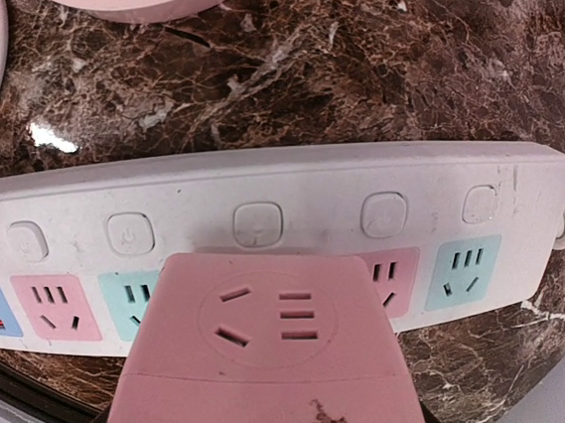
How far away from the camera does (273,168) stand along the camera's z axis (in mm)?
101

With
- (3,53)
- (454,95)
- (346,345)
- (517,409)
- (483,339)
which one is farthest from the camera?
(517,409)

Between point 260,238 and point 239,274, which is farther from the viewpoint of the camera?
point 260,238

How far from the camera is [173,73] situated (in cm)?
11.1

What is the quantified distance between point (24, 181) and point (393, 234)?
0.13 m

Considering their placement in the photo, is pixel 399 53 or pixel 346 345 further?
pixel 399 53

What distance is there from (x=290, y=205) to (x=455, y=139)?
0.09 m

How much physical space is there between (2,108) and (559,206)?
246 mm

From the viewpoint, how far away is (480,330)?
0.19 metres

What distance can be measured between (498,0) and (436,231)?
0.11 metres

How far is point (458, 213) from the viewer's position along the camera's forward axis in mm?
114

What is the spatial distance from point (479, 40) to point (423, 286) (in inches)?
4.23

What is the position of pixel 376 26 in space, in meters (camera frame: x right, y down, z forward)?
(0.036, -0.069, 0.112)

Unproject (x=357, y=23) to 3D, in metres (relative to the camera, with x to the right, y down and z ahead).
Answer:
(0.029, -0.069, 0.111)

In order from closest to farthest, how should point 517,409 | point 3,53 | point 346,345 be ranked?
point 346,345 < point 3,53 < point 517,409

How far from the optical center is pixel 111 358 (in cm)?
16.3

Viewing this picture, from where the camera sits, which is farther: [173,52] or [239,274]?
[173,52]

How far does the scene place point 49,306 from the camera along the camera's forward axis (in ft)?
0.36

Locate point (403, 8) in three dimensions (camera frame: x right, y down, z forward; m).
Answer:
(0.048, -0.078, 0.110)

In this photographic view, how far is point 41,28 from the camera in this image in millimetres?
94

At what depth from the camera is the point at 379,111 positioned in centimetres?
12.7

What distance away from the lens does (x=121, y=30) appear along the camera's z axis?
0.331ft

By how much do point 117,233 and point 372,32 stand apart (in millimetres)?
116
